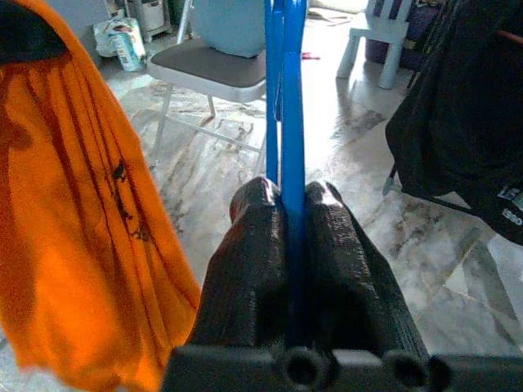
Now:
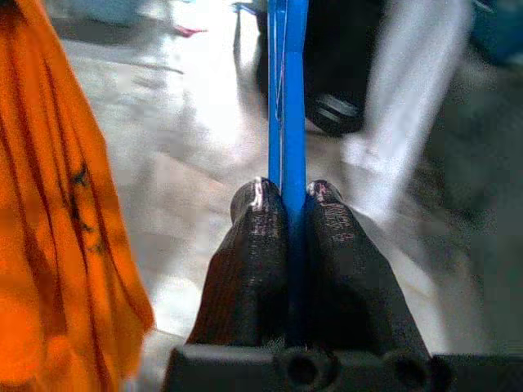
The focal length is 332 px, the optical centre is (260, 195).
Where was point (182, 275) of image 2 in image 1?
hidden
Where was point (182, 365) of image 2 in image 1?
on the gripper
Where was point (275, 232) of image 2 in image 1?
on the gripper
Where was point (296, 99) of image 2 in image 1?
moved
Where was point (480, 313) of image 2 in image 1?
out of view
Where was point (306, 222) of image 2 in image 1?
on the gripper
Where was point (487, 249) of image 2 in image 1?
out of view
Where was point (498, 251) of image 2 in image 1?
out of view
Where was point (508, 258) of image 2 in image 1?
out of view
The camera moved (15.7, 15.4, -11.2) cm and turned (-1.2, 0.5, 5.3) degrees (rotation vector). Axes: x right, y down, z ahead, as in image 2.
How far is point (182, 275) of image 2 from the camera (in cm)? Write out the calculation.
In image 1: hidden, so can't triangulate
Depth ≈ 85.9 cm
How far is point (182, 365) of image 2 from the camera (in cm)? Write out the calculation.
In image 1: it moves with the camera, so can't triangulate
Depth ≈ 5.2 cm
